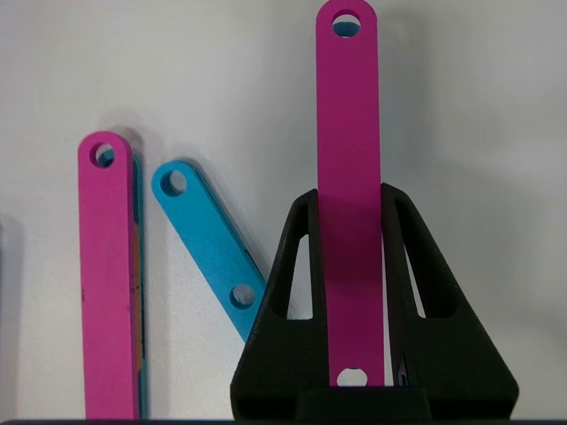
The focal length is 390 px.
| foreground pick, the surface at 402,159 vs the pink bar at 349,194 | the pink bar at 349,194 |
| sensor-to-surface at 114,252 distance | 15 cm |
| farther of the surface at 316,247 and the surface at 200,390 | the surface at 200,390 |
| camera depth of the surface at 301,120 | 15 cm |
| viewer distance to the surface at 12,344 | 17 cm |
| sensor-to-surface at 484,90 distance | 14 cm |
